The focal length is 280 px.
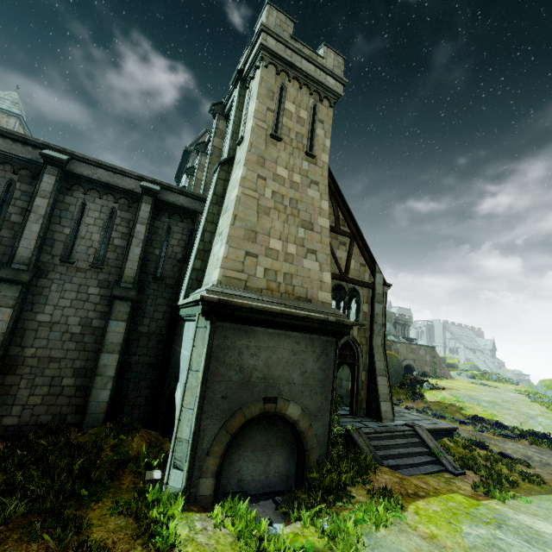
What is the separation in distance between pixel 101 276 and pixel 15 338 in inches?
125

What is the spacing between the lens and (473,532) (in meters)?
6.63

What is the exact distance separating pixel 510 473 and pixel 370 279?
989 centimetres

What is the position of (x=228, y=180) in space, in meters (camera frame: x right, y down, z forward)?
(-1.84, -3.74, 10.83)

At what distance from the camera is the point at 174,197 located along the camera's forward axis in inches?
485

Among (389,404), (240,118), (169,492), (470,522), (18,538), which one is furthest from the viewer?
(389,404)

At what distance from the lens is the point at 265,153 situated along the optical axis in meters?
9.98

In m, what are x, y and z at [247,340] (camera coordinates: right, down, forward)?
(-0.82, 1.83, 7.84)

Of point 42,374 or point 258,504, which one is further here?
point 42,374

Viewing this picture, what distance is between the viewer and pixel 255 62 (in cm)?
1097

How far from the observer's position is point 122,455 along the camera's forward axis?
7477 mm

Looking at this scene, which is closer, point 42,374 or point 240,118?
point 42,374

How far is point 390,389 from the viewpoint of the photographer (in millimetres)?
14156

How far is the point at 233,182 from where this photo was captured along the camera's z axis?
10.0 meters

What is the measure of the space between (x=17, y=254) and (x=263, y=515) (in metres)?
11.0

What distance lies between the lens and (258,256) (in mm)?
8945

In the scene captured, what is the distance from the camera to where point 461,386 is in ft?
111

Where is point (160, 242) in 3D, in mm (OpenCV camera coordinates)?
(-5003, -1443, 11992)

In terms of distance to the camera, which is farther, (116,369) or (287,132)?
(287,132)

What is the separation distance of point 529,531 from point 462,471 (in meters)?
4.29

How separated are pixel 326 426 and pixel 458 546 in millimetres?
3776

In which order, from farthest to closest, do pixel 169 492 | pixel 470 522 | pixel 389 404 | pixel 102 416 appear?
1. pixel 389 404
2. pixel 102 416
3. pixel 470 522
4. pixel 169 492

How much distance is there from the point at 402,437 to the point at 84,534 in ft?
37.1
